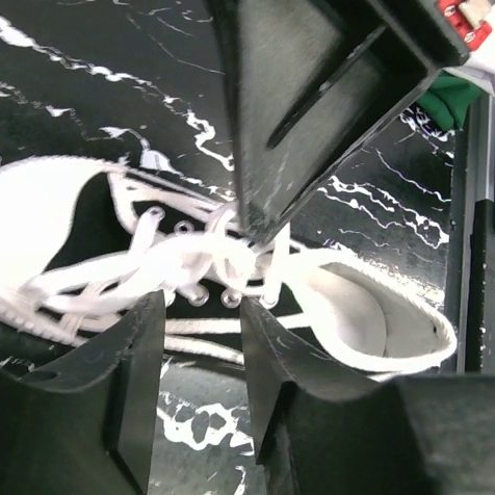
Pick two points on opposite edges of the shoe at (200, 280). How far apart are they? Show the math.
Real size ~ 7.8 cm
Edge pixels: (192, 353), (210, 200)
Size in the image = sqrt((210 - 192)**2 + (353 - 200)**2) = 154 px
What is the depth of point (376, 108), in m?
0.14
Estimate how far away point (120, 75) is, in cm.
25.5
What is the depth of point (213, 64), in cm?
28.5
